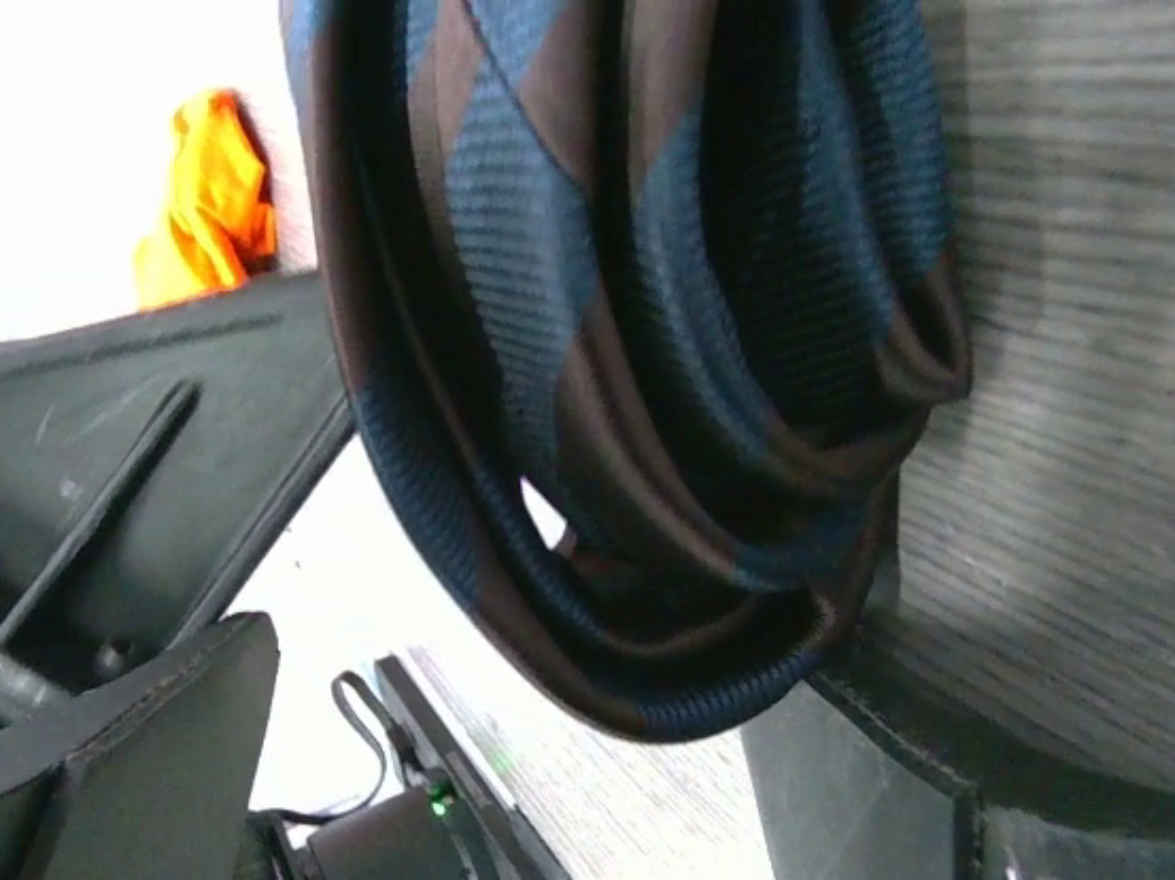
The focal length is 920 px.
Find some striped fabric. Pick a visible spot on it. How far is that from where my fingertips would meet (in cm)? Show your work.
Where the fingertips would meet: pixel (501, 633), depth ≈ 14.9 cm
Striped fabric: pixel (634, 200), depth ≈ 8.0 cm
Forward = object depth − fingertip depth = 8.0 − 14.9 = -6.9 cm
Right of the fingertips ≈ 1.3 cm
Down from the fingertips ≈ -4.6 cm
Straight-line distance = √(forward² + right² + down²) = √((-6.9)² + 1.3² + (-4.6)²) = 8.4 cm
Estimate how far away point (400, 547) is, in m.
0.361
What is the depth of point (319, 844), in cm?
34.5
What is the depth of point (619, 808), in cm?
23.8
